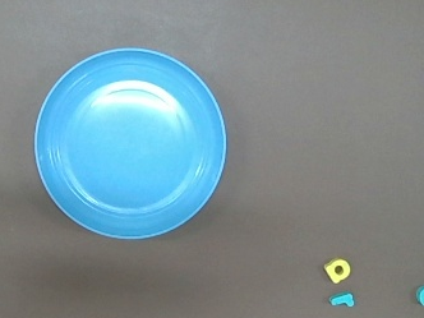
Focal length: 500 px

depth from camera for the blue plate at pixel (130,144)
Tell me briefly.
It's roughly 53.0 centimeters from the lens.
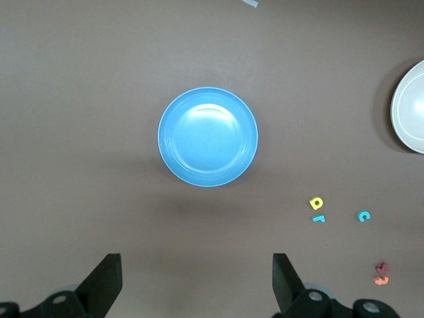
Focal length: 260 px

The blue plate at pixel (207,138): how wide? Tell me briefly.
About 20.0 centimeters.
